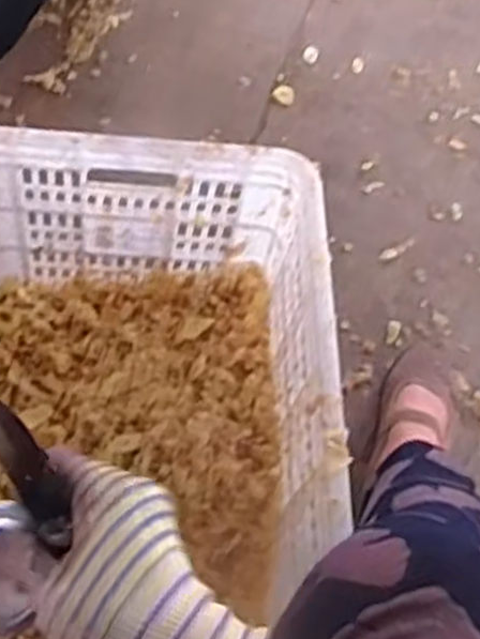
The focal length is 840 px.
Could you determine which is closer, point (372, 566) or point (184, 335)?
point (372, 566)

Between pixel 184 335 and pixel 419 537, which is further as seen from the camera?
pixel 184 335

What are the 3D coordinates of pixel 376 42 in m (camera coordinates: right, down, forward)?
(0.208, -0.428, 1.289)

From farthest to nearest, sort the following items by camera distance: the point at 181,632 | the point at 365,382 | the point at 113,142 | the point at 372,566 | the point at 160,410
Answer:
the point at 365,382 > the point at 160,410 > the point at 113,142 > the point at 372,566 > the point at 181,632

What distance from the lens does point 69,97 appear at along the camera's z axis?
116.5cm

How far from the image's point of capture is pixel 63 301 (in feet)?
3.172

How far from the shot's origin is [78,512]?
373 millimetres

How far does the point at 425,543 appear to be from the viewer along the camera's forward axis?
0.578 m

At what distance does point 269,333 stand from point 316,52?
543 millimetres

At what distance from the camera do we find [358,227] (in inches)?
43.97

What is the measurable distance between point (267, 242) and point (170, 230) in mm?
106

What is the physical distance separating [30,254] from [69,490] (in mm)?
601

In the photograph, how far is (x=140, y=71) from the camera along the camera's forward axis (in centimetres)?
119.9

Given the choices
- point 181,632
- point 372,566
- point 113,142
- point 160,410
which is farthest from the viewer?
point 160,410

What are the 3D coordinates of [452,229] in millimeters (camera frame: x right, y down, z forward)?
(277, -120, 1131)

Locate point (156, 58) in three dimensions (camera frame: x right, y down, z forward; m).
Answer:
(-0.124, -0.389, 1.214)

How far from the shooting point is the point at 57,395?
0.914 metres

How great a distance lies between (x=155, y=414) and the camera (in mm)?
857

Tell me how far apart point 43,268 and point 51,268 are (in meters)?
0.010

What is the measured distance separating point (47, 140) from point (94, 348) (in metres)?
0.264

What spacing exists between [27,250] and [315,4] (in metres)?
0.674

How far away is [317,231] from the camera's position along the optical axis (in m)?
0.776

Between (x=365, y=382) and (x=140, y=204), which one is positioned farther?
(x=365, y=382)
